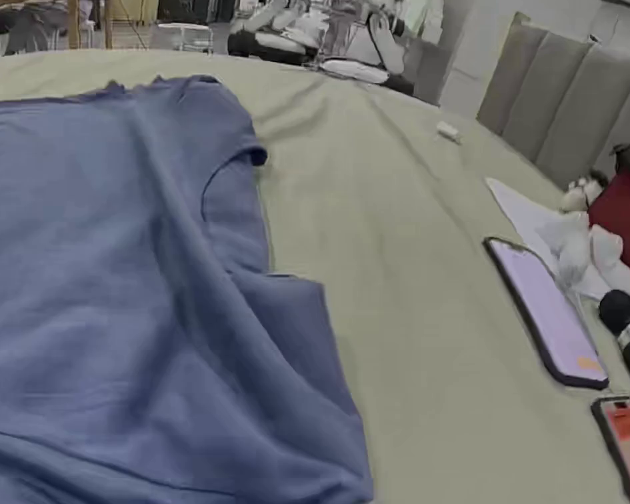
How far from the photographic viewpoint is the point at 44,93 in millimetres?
439

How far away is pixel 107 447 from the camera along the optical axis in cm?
10.3

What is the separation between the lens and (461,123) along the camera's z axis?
90.8 centimetres

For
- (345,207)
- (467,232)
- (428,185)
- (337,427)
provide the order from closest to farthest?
(337,427) → (345,207) → (467,232) → (428,185)

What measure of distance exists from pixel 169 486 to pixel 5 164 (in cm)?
31.8

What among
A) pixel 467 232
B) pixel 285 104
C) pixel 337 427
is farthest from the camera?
pixel 285 104

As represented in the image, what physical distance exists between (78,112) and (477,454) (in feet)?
1.628

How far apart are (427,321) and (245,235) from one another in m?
0.123

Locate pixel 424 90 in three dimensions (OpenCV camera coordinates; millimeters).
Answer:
(974, -1452, 3165)

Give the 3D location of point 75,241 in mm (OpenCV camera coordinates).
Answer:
(-141, -13, 198)

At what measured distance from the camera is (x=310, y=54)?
3.491m

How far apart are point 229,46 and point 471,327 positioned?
12.204ft

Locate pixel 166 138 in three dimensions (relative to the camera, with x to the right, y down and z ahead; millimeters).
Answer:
(-126, -107, 316)

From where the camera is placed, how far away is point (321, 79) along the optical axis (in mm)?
832

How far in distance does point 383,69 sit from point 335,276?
9.674ft

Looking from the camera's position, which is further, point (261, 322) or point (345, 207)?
point (345, 207)

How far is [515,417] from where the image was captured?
183 mm

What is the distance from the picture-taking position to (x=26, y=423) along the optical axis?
104 mm

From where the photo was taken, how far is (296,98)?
59.8 cm

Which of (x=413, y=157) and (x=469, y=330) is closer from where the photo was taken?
(x=469, y=330)

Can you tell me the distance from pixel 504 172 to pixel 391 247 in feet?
1.491

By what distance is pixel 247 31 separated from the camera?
3195 mm

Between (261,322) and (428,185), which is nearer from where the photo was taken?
(261,322)
